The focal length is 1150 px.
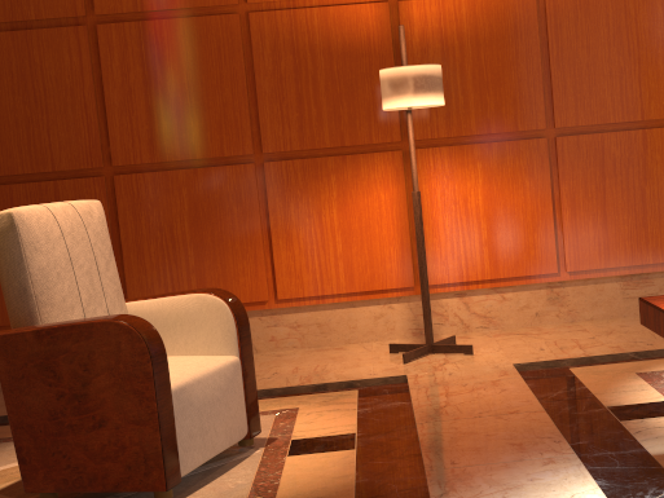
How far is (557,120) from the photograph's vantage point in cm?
621

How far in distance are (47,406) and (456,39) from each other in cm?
332

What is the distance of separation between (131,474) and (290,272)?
272 centimetres

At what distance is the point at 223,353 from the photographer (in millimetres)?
4231

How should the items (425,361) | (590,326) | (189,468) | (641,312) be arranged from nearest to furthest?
(641,312) < (189,468) < (425,361) < (590,326)

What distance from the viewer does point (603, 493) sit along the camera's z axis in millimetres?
3271

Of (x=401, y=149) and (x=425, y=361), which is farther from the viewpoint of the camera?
(x=401, y=149)

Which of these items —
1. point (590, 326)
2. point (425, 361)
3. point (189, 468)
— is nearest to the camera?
point (189, 468)

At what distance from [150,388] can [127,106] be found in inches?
116

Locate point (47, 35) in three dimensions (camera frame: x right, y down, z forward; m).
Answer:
(-1.49, -1.13, 6.25)

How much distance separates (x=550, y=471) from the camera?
11.6ft

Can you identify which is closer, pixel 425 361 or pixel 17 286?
pixel 17 286

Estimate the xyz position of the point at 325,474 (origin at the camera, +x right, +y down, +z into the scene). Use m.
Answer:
(-0.02, 0.75, 3.82)

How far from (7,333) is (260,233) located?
262 centimetres

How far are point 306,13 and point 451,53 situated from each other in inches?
31.7

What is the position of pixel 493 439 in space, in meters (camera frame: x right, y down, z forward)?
(0.57, 0.67, 4.02)

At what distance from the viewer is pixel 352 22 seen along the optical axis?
20.3 feet

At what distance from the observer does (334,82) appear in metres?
6.23

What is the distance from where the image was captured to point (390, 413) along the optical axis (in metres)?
4.60

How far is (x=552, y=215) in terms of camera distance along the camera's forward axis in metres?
6.25

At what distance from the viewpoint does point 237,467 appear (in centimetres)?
403

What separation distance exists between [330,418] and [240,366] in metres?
0.58

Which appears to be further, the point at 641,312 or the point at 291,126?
the point at 291,126
